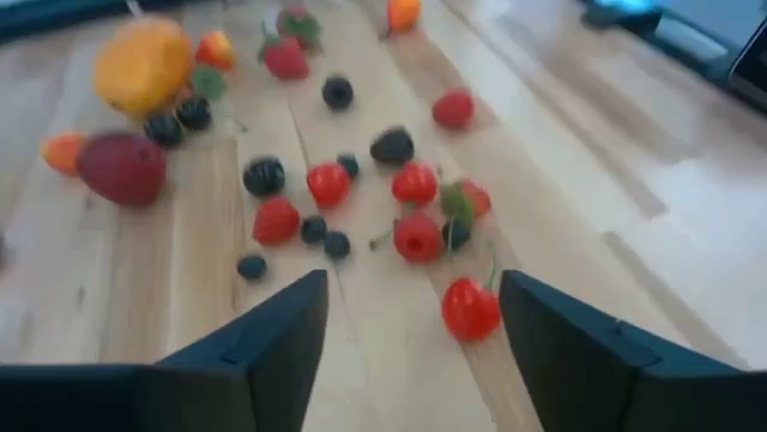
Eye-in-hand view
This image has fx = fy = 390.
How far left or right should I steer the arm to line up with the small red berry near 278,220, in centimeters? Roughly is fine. Left 7 centimeters.
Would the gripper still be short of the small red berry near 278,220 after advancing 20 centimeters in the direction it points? No.
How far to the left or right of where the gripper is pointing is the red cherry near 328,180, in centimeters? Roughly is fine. Left 4 centimeters.
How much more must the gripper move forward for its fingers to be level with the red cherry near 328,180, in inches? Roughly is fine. 5 inches.
